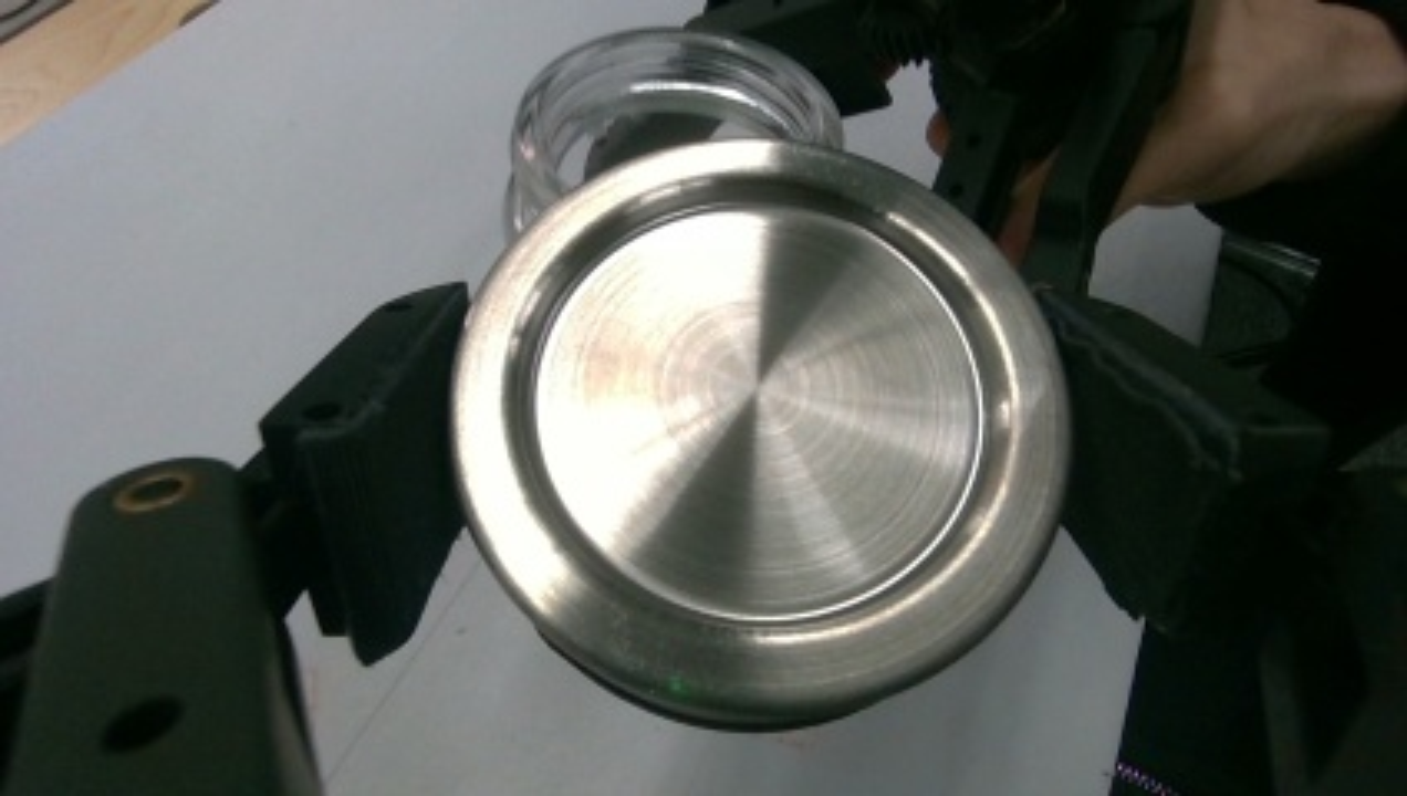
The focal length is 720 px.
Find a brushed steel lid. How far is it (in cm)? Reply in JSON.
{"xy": [758, 389], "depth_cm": 8.6}
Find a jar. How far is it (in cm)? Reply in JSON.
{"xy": [652, 91], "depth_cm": 16.3}
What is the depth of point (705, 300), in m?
0.09
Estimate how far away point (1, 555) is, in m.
0.23
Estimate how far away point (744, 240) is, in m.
0.09
